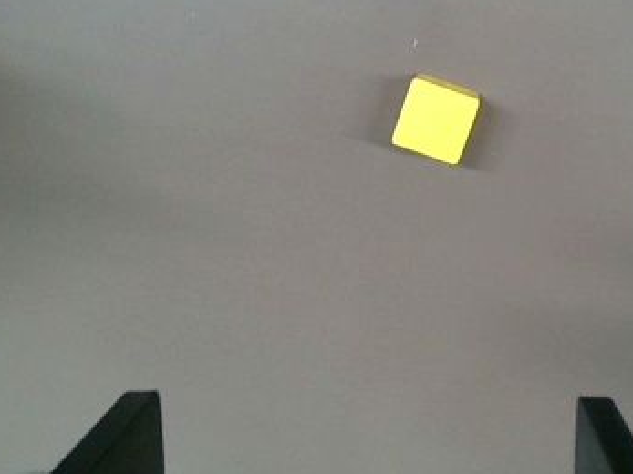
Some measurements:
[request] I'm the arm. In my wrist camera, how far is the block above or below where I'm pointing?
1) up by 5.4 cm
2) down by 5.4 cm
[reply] 1
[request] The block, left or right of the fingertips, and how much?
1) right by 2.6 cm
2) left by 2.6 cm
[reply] 1
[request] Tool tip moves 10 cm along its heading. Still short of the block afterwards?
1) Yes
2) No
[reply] 1
